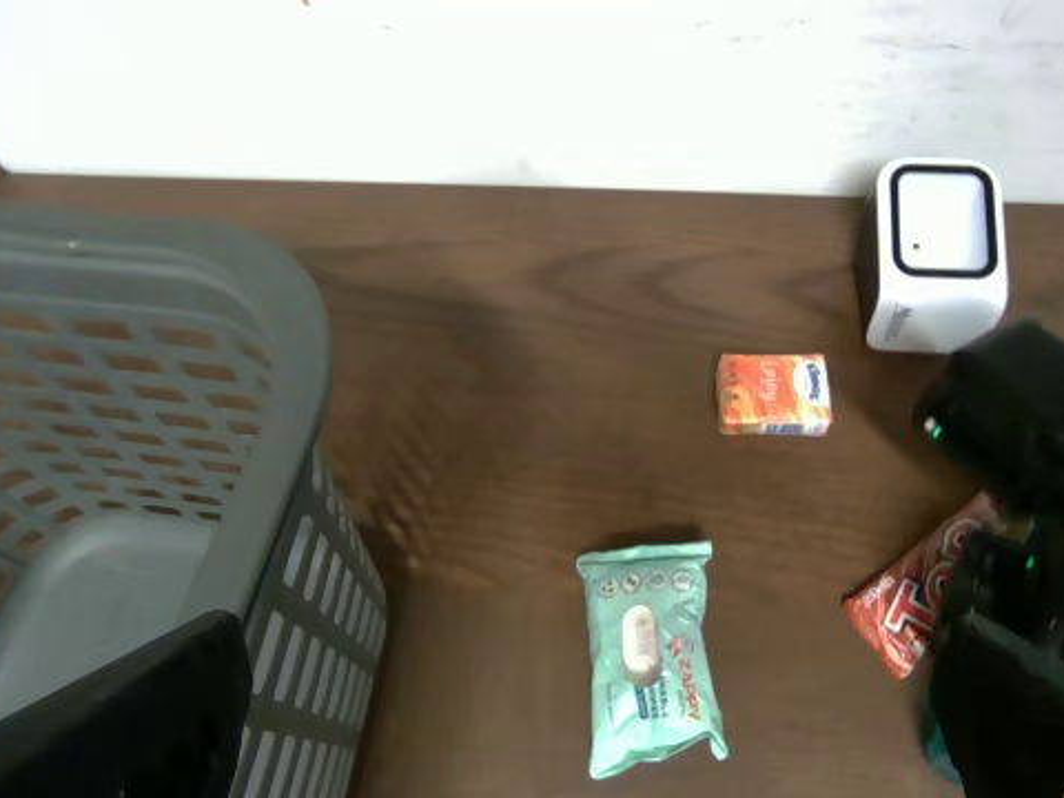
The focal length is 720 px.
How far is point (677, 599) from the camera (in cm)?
42.5
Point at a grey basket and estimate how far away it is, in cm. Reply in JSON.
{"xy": [105, 497], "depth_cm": 44.6}
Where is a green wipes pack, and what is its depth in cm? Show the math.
Location: (648, 586)
Opposite edges: (592, 664), (707, 654)
Apparent span = √((707 - 592)² + (664 - 654)²) = 115 px
Physical span ≈ 6.6 cm
Distance = focal length × physical span / apparent span = 720 × 6.6 / 115 = 41.3 cm
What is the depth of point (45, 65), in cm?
56.9
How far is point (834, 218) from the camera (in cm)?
61.4
